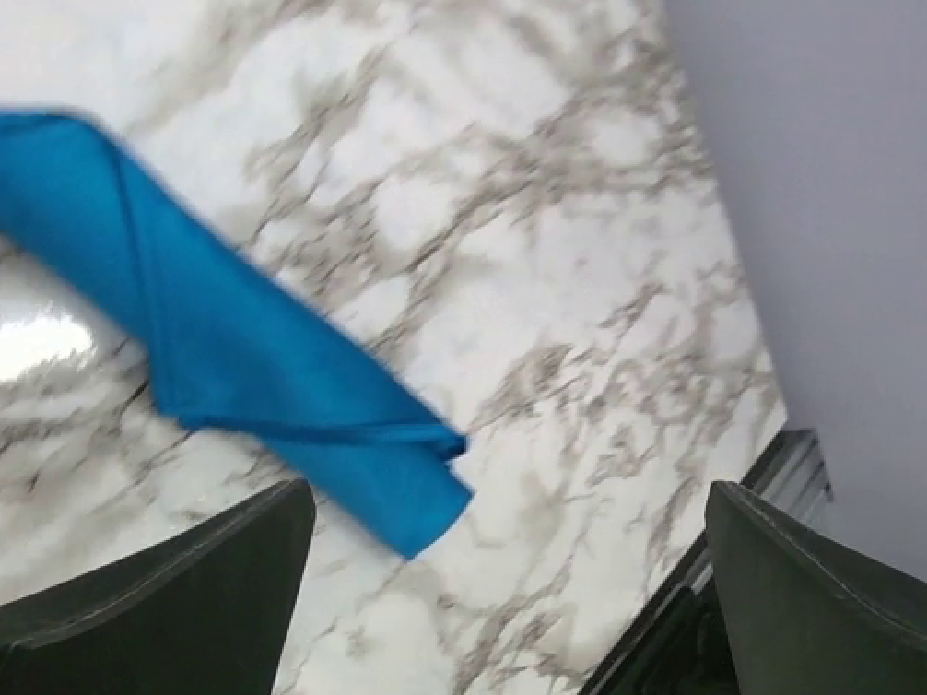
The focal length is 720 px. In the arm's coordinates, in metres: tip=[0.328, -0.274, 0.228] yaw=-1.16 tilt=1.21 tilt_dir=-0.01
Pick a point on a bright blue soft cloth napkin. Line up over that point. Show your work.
Bright blue soft cloth napkin: at (244, 360)
Spot straight below the gripper: (130, 502)
Offset right in the image ≈ 0.030 m
Offset up in the image ≈ 0.060 m
Image right, in the arm's axes = (cos(yaw), sin(yaw)) = (cos(-1.16), sin(-1.16)) = (0.399, -0.917)
Image up, in the arm's axes = (-sin(yaw), cos(yaw)) = (0.917, 0.399)
Move = offset right * image right + offset up * image up = 0.030 * (0.399, -0.917) + 0.060 * (0.917, 0.399) = (0.067, -0.004) m
Goal = tip + move = (0.328, -0.274) + (0.067, -0.004) = (0.395, -0.278) m
Length of the move = sqrt(0.067^2 + (-0.004)^2) = 0.067 m
Lined up to begin with (within 0.02 m)? 0.067 >= 0.02, so no
